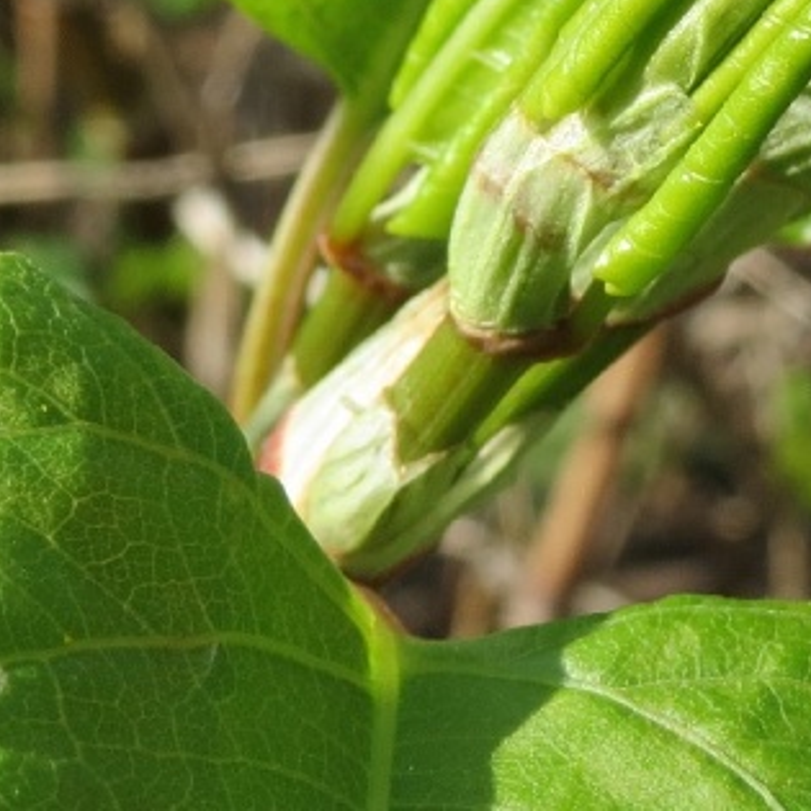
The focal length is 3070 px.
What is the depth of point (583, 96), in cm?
16.7
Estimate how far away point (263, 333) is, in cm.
19.6
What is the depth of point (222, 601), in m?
0.167
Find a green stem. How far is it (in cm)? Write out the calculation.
Pixel: (297, 253)
Edges: (238, 418), (351, 104)
Apparent size = √((351 − 238)² + (418 − 104)²) = 334 px
Real size ≈ 2.1 cm
Depth = focal length × real size / apparent size = 3070 × 2.1 / 334 = 19.3 cm
